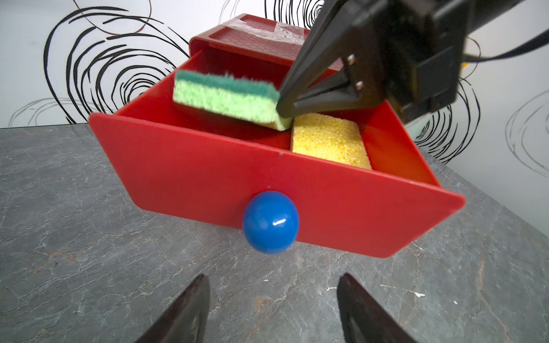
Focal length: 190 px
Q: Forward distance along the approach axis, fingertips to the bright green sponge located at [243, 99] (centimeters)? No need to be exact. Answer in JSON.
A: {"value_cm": 8}
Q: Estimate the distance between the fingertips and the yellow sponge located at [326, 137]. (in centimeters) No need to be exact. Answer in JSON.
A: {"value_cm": 13}
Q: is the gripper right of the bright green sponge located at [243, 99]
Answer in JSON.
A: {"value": true}
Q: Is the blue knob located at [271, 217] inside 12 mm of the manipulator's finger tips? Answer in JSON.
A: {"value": false}
